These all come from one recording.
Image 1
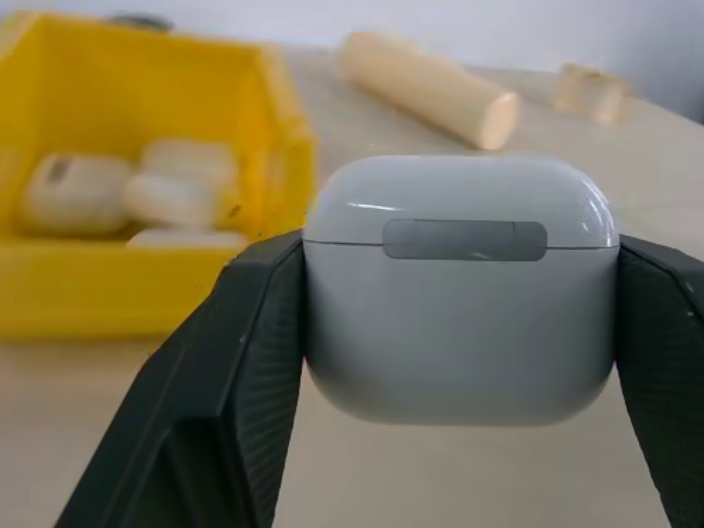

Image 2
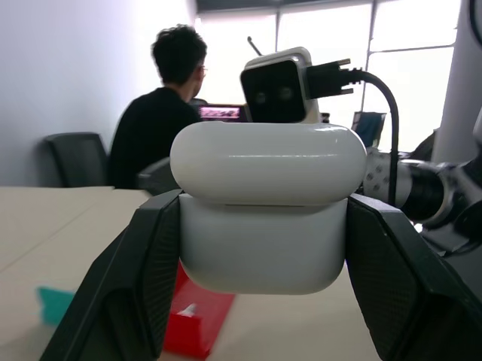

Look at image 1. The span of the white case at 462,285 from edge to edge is five centimetres.
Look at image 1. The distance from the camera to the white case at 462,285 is nine centimetres.
